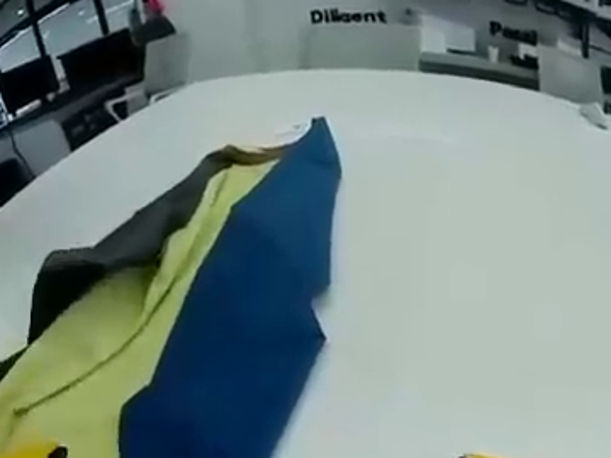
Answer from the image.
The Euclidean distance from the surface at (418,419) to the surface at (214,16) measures 282 centimetres.
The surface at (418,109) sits 61 centimetres from the camera.
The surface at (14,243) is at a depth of 34 centimetres.
